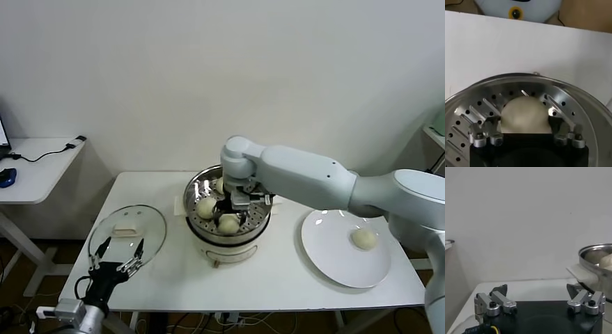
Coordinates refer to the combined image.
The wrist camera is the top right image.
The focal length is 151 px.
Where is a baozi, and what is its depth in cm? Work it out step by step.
Location: (523, 114)
Endpoints: (501, 114), (548, 114)
Span in the image = 548 − 501 = 47 px
Actual span ≈ 7.2 cm
Distance from the camera = focal length × actual span / span in the image = 151 × 7.2 / 47 = 23.1 cm
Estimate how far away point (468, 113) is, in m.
0.23
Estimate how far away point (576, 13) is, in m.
1.09
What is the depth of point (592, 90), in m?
0.41
